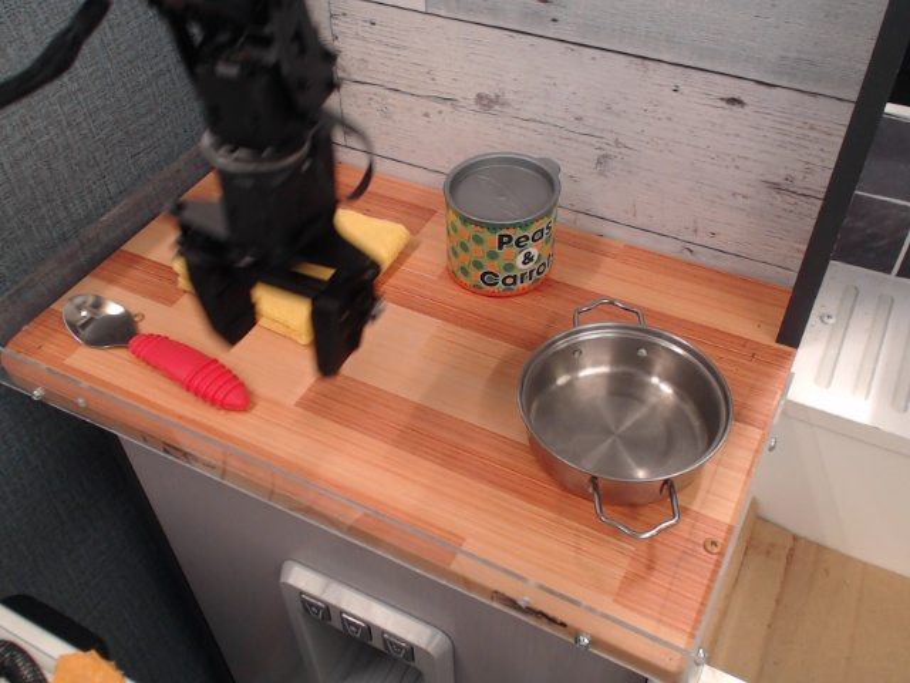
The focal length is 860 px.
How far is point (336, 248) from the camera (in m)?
0.361
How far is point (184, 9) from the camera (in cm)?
26.6
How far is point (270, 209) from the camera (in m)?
0.341
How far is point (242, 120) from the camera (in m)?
0.317
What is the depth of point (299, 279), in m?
0.373
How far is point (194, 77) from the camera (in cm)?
31.9
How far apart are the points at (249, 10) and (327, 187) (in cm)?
10.9
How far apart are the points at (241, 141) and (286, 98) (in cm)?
2.4
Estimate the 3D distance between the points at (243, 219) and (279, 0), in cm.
9.7
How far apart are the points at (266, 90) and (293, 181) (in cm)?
4.5
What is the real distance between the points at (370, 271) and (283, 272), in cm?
4.8
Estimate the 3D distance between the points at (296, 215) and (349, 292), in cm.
3.8
